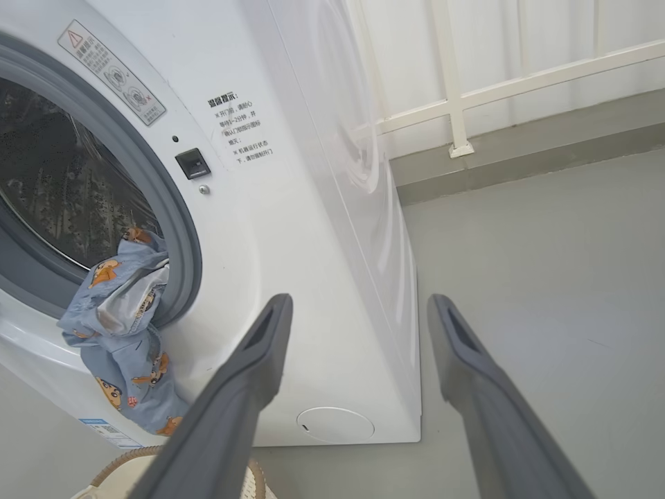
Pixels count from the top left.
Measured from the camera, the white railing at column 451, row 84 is 36.3 in away.
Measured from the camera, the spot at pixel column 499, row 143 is 39.6 in away.
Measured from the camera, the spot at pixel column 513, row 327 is 23.0 in away.
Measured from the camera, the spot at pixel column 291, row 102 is 9.9 in away.
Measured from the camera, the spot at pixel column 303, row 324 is 14.0 in away.
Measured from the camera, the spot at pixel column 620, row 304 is 21.2 in away.
